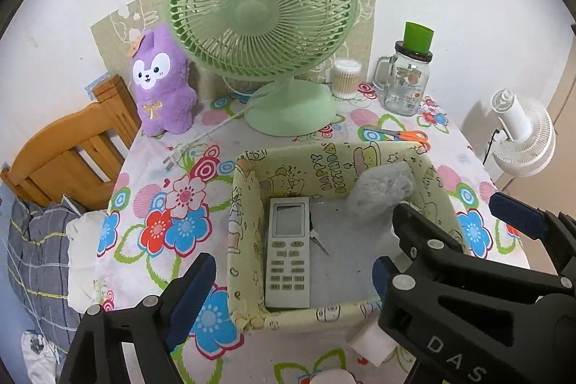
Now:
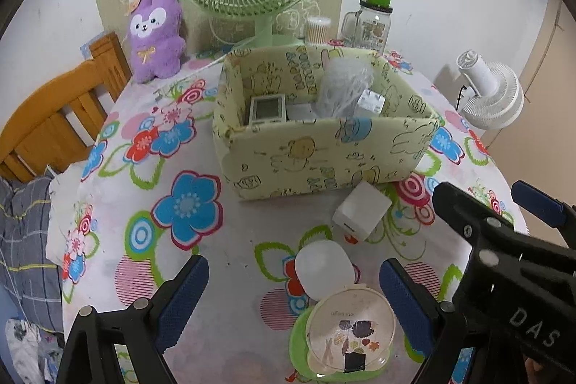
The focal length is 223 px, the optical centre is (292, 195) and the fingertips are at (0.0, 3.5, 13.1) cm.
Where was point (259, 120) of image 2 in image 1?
[279, 241]
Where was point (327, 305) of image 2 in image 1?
out of view
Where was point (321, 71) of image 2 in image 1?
[352, 172]
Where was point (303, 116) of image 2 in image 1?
[329, 226]
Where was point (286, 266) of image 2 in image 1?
[301, 382]
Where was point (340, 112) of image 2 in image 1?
[372, 220]
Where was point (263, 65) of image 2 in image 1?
[283, 168]
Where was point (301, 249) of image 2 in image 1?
[316, 374]
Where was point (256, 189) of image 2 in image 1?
[276, 326]
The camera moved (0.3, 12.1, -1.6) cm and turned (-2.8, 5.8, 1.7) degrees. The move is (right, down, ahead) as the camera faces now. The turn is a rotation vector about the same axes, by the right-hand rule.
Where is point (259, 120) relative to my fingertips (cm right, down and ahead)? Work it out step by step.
In image 1: (279, 241)
Lens distortion: small
With the camera's turn undone = (279, 241) rotated by (2.8, -5.8, -1.7) degrees = (258, 231)
Disparity in y = 231 - 120 = 111 px
Pixels from centre = 231 - 195 = 36 px
Depth = (focal length · move down - pixels from centre · move ahead) / disparity = (223 · 12.1 - 36 · (-1.6)) / 111 = (2698.3 - (-57.6)) / 111 = 2755.9 / 111 = 24.8 cm
Right of the camera ≈ -3.8 cm
Down from the camera ≈ -8.7 cm
From the fingertips = (right, down, depth) - fingertips = (-3.8, -8.7, 24.8) - (0.0, 3.5, 13.1) = (-3.8, -12.2, 11.7) cm
Would the fingertips close on that exact spot? no
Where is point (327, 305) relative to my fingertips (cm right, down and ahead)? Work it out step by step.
In image 1: out of view, so can't triangulate
Estimated depth ≈ 15.3 cm
Right of the camera ≈ 2.6 cm
Down from the camera ≈ 8.4 cm
From the fingertips = (right, down, depth) - fingertips = (2.6, 8.4, 15.3) - (0.0, 3.5, 13.1) = (2.6, 4.9, 2.2) cm
Would the fingertips close on that exact spot? no
